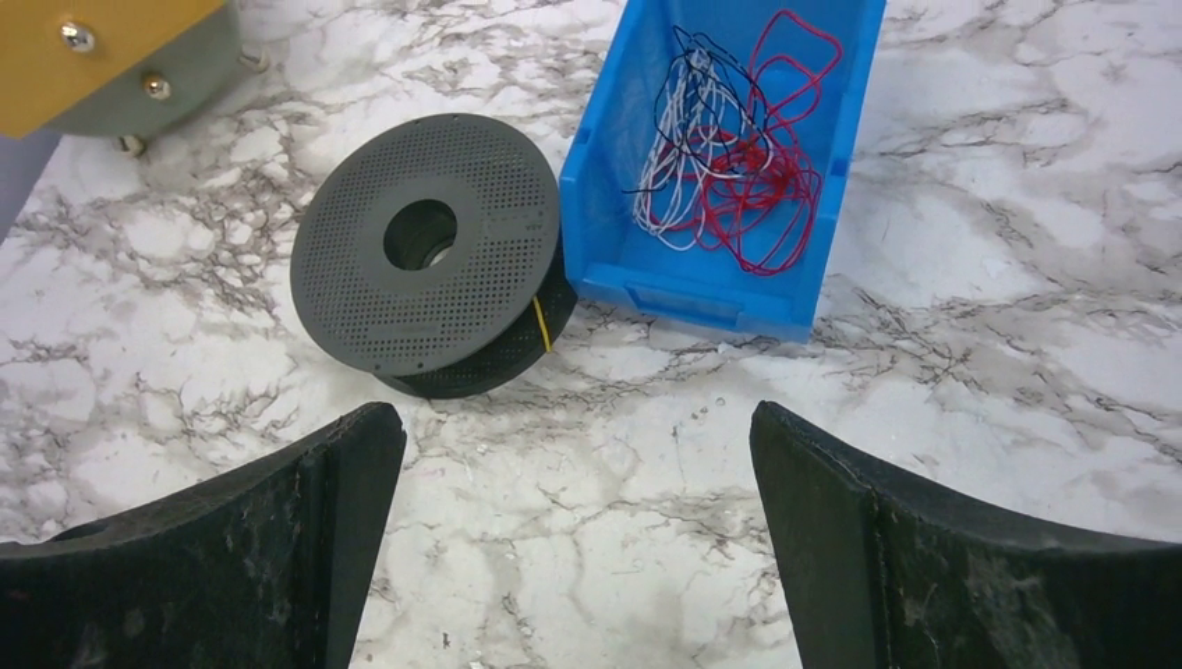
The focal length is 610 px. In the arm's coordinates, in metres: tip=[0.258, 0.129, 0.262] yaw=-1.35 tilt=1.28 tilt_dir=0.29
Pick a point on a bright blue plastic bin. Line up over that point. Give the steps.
Bright blue plastic bin: pixel (692, 286)
Going straight down, the gripper lands at: (678, 521)
Offset right in the image ≈ 0.021 m
Offset up in the image ≈ 0.130 m
Image right, in the arm's axes = (cos(yaw), sin(yaw)) = (cos(-1.35), sin(-1.35)) = (0.219, -0.976)
Image up, in the arm's axes = (-sin(yaw), cos(yaw)) = (0.976, 0.219)
Move = offset right × image right + offset up × image up = 0.021 × (0.219, -0.976) + 0.130 × (0.976, 0.219) = (0.131, 0.008) m
Goal = tip + move = (0.258, 0.129) + (0.131, 0.008) = (0.389, 0.137) m
Length of the move = √(0.131² + 0.008²) = 0.131 m
Lined up before moving (within 0.02 m)? 0.131 ≥ 0.02, so no
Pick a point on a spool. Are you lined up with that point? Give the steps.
Spool: pixel (432, 293)
Going straight down, the gripper lands at: (678, 521)
Offset right in the image ≈ -0.142 m
Offset up in the image ≈ 0.138 m
Image right, in the arm's axes = (cos(yaw), sin(yaw)) = (cos(-1.35), sin(-1.35)) = (0.219, -0.976)
Image up, in the arm's axes = (-sin(yaw), cos(yaw)) = (0.976, 0.219)
Move = offset right × image right + offset up × image up = -0.142 × (0.219, -0.976) + 0.138 × (0.976, 0.219) = (0.104, 0.169) m
Goal = tip + move = (0.258, 0.129) + (0.104, 0.169) = (0.362, 0.298) m
Length of the move = √(0.104² + 0.169²) = 0.198 m
Lined up (within 0.02 m)? 0.198 ≥ 0.02, so no
